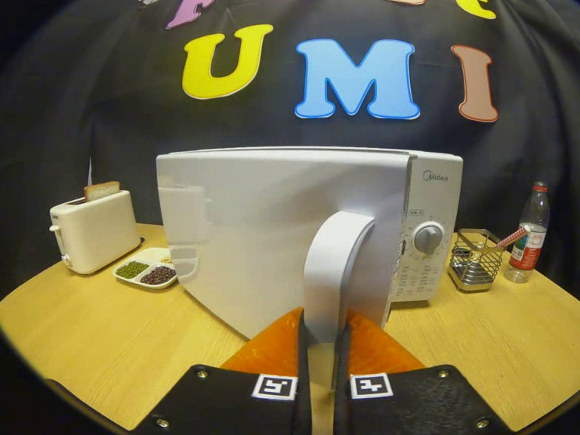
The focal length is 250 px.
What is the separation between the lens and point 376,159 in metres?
0.10

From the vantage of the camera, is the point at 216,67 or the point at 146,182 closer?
the point at 216,67

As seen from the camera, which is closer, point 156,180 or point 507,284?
point 507,284

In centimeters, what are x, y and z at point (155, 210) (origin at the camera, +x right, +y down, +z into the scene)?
(-45.8, -2.5, 74.7)

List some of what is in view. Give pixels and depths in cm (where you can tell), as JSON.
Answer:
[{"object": "wooden table", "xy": [100, 340]}, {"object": "round dial", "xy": [428, 238], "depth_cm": 26.2}, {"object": "white toaster", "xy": [94, 232]}, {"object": "plastic bottle", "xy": [535, 236], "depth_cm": 26.9}, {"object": "white microwave", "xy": [431, 181], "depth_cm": 24.4}, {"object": "wire basket", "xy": [476, 260]}]

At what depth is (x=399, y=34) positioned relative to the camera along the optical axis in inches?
18.50

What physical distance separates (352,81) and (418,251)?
550 millimetres

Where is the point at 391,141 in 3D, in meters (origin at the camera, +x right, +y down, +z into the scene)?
(0.262, -0.231, 0.583)

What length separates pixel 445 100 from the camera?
0.50 metres

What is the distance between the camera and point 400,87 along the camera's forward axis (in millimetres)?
528

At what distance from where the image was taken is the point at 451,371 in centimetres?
5.5

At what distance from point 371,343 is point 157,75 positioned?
3.208 feet

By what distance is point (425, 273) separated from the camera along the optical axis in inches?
11.32

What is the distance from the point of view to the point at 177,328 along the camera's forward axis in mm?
275

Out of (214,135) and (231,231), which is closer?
(231,231)

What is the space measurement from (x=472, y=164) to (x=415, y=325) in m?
0.55

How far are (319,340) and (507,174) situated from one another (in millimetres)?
753

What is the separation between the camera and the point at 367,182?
0.358ft
